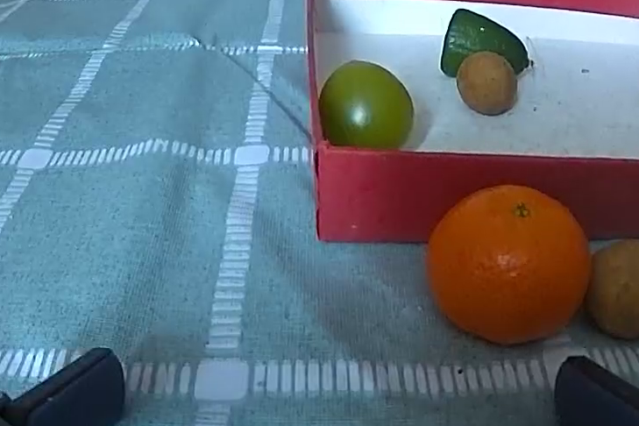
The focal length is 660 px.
the large orange located at 507,258 depth value:
15.6 cm
sensor-to-small round brown fruit located at 482,80 distance:
25.8 cm
3D dist the red box located at 633,171 to the large orange located at 507,258:
6.6 cm
